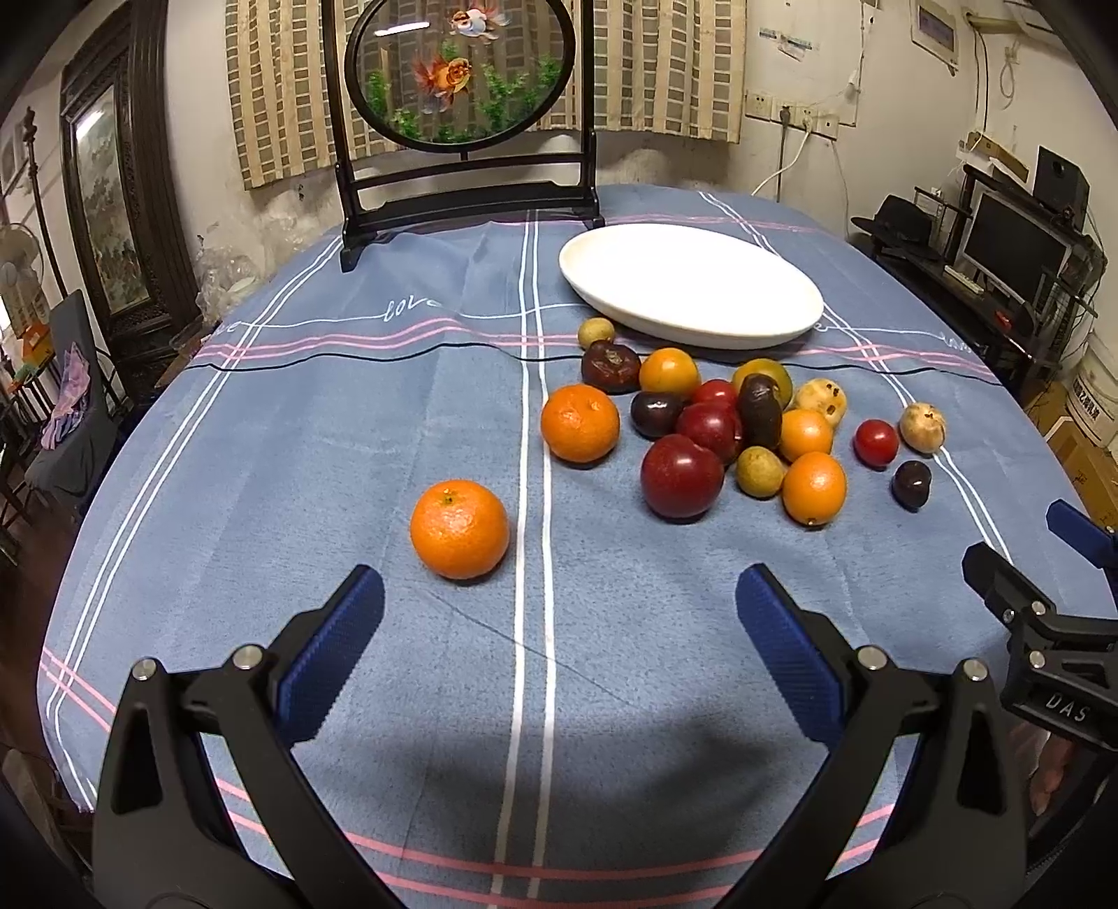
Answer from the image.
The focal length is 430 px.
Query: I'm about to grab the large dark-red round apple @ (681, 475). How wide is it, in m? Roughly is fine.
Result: The real-world width of the large dark-red round apple @ (681, 475) is close to 0.04 m.
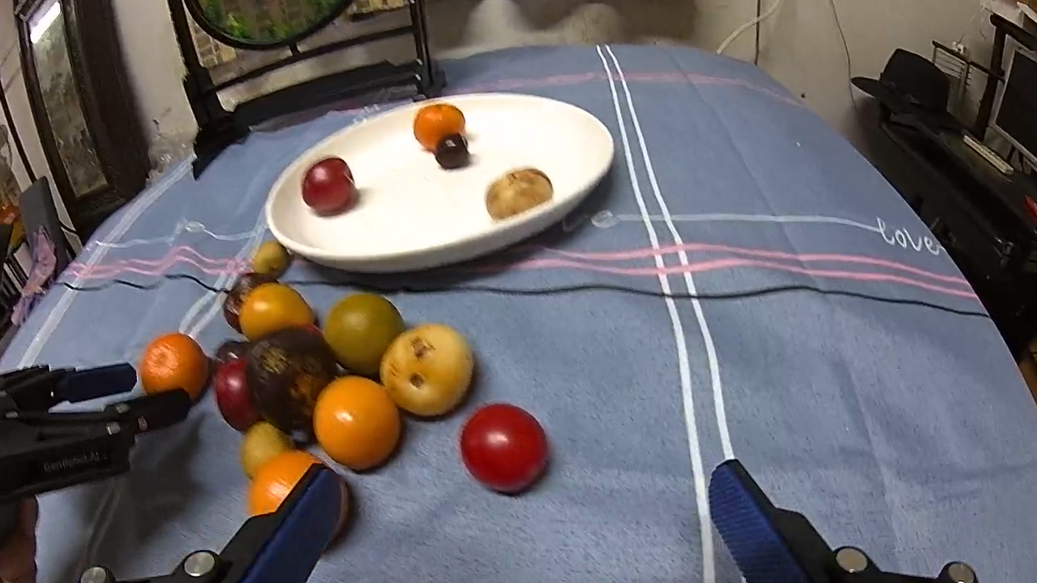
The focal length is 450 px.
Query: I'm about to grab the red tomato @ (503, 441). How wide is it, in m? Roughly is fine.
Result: The real-world width of the red tomato @ (503, 441) is close to 0.03 m.
